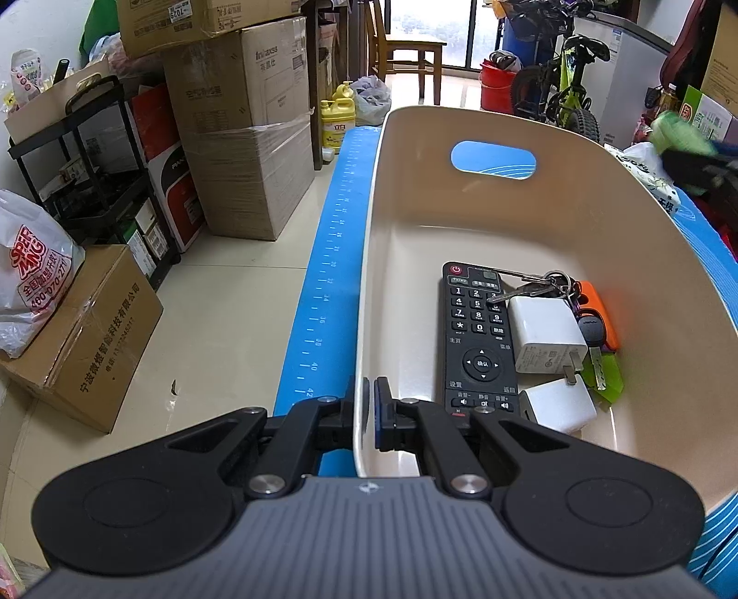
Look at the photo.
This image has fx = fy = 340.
Of the point at 585,384 and the point at 539,277, the one nearer the lens is the point at 585,384.
The actual distance between the point at 188,290 and the point at 288,245 is close to 32.5 cm.
The camera is separated from the point at 490,465 by 6.9 cm.
The point at 188,290 appears at a camera distance of 88.0 cm.
